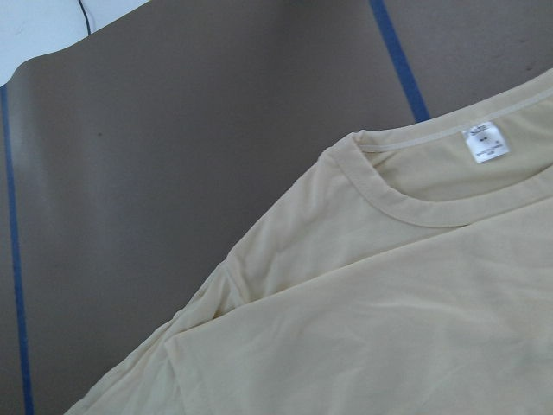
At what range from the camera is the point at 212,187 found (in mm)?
339

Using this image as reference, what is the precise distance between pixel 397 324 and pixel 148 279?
0.679 ft

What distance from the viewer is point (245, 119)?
340 mm

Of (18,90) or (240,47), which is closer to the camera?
(240,47)

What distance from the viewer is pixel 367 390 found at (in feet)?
0.865

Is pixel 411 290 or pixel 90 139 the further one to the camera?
pixel 90 139

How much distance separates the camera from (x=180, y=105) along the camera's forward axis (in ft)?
1.201

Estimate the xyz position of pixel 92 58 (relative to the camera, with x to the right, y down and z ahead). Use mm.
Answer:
(-192, -154, 416)

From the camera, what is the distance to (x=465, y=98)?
283 millimetres

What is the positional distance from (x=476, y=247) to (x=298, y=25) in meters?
0.226

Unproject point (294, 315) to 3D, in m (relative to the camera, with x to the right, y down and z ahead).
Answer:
(0.012, 0.079, 0.290)

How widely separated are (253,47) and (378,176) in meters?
0.164

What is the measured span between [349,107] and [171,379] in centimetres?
25.6

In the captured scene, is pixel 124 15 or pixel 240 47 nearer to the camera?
pixel 240 47

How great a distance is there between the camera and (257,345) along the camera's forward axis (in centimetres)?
29.5

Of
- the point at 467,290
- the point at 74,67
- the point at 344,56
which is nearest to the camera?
the point at 467,290

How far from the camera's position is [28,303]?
385 mm

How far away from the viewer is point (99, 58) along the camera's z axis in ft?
1.353

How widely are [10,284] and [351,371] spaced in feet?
1.119

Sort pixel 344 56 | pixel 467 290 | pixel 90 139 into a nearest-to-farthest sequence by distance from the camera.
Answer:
pixel 467 290 < pixel 344 56 < pixel 90 139

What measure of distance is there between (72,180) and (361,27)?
0.997 ft

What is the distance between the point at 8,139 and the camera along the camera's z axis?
1.433ft

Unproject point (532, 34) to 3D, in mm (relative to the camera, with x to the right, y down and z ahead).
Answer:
(177, -119, 275)
